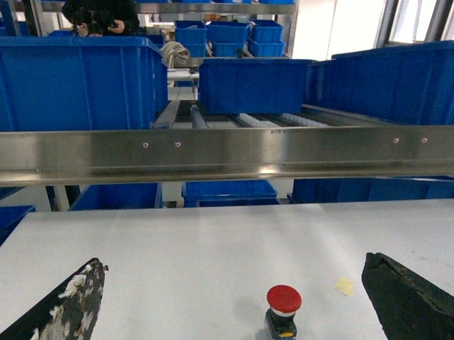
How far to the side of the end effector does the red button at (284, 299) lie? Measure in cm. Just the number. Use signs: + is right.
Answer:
7.5
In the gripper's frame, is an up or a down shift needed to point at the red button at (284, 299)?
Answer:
down
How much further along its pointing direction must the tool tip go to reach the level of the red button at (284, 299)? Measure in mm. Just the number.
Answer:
170
